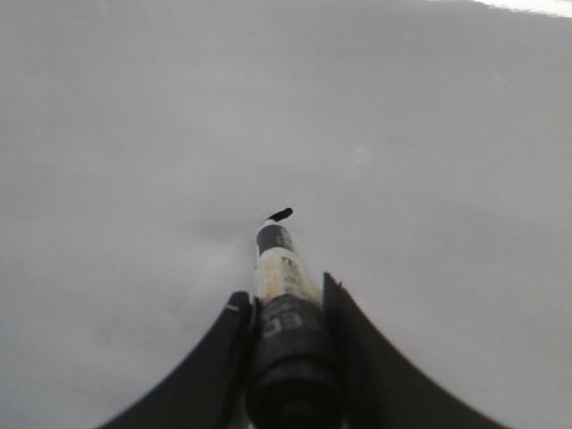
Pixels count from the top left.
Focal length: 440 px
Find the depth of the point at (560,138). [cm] Maybe 15.9 centimetres.
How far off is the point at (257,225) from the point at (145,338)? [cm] It comes to 10.9 centimetres.
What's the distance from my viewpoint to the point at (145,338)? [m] About 0.259 metres.
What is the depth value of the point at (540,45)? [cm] Looks like 15.1 centimetres.
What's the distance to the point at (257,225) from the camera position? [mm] 209 millimetres.
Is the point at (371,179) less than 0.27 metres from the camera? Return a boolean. true
